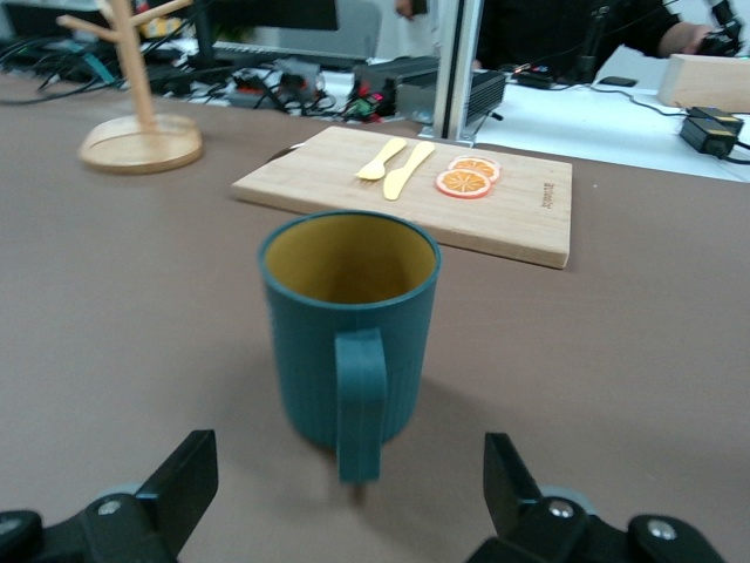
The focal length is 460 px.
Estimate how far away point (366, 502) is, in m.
0.21
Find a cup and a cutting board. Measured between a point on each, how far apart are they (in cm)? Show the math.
Cup: at (349, 276), depth ≈ 25.9 cm
Cutting board: at (519, 222), depth ≈ 42.1 cm
Gap in the image plane ≈ 15.7 cm
Depth gap = 42.1 - 25.9 = 16.2 cm
Distance = √(gap in the image plane² + depth gap²) = √(15.7² + 16.2²) = 22.6 cm
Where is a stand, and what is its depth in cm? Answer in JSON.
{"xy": [142, 143], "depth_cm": 57.5}
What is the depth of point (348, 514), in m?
0.20
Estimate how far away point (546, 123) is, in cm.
81.9
